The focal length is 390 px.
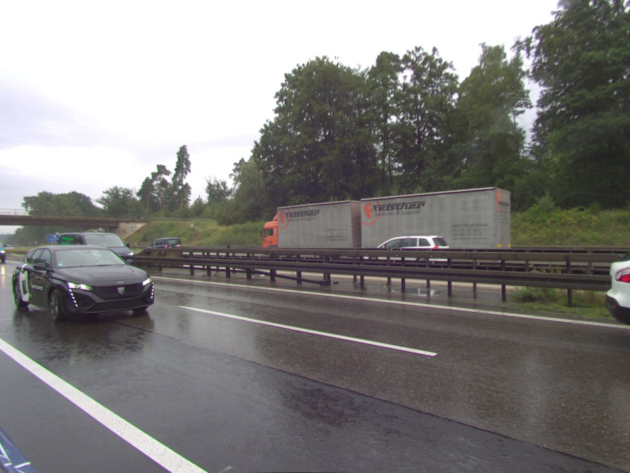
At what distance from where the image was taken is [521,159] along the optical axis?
4053 centimetres

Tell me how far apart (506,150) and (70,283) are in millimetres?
44759

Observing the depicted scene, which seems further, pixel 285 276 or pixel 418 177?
pixel 418 177

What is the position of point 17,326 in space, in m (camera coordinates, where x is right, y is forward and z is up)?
(-6.90, 8.91, -2.04)

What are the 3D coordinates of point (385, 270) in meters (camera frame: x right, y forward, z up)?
(1.99, 11.16, -0.93)

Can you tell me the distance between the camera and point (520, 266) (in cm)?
1050

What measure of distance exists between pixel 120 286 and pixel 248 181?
66534 millimetres

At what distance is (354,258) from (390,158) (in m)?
44.5

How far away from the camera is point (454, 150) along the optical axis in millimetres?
48482

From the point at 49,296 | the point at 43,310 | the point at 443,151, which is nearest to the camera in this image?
the point at 49,296

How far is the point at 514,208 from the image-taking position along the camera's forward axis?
1988 centimetres

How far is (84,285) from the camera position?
744 centimetres

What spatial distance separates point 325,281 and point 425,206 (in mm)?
12179

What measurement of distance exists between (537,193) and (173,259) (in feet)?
57.6

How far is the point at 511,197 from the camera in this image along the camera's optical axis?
20.0 m

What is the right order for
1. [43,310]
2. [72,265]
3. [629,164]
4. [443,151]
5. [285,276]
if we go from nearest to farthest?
1. [43,310]
2. [72,265]
3. [285,276]
4. [629,164]
5. [443,151]

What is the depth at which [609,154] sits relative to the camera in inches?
1479

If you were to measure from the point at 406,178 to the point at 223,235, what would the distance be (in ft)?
92.3

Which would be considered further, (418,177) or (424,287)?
(418,177)

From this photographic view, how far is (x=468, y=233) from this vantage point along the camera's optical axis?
21.4 meters

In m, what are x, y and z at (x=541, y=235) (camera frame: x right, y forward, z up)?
(10.87, 19.29, 0.07)

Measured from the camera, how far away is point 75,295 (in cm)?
724

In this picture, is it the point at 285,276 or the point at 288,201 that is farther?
the point at 288,201
